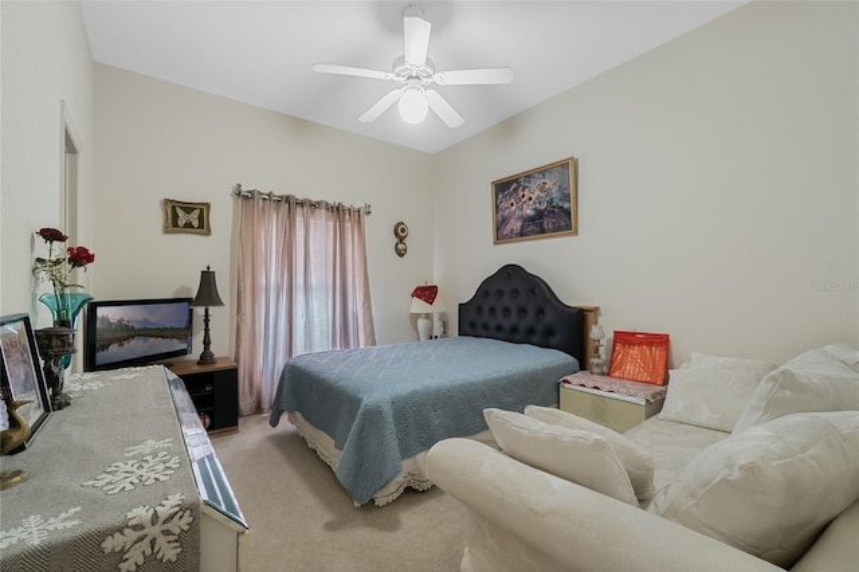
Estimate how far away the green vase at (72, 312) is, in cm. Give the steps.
Opposite edges: (66, 290), (65, 369)
Real size: about 29.5 cm
Apparent size = sqrt((66 - 65)^2 + (369 - 290)^2) = 79 px
Focal length: about 360 px
Depth = focal length * real size / apparent size = 360 * 29.5 / 79 = 134.4 cm
